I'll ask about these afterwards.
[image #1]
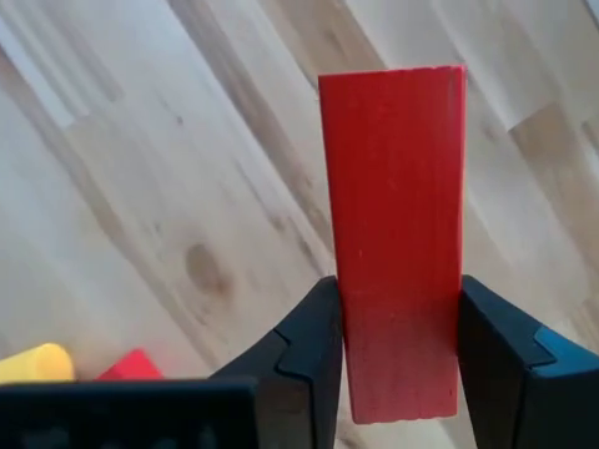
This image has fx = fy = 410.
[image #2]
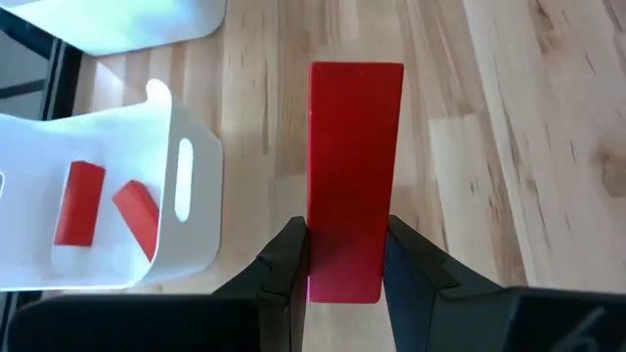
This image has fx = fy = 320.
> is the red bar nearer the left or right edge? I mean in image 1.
Right
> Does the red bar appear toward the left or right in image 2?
Left
